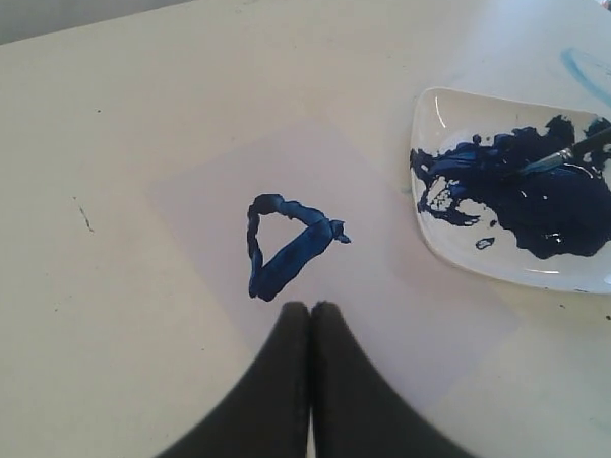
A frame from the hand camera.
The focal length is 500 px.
Operator: Are the camera and the point at (481, 87) separated by more than 30 cm? Return a boolean.
Robot: True
Operator: How far is the point at (520, 211) from where the picture was taken?
Robot: Around 50.4 cm.
Operator: From where the camera stands, is the point at (498, 17) or the point at (105, 288) closer?
Robot: The point at (105, 288).
Operator: What's the depth to the point at (202, 330)?
Robot: Around 40.4 cm.
Operator: How far does the camera sit from the point at (138, 143)?
Robot: Around 49.7 cm.
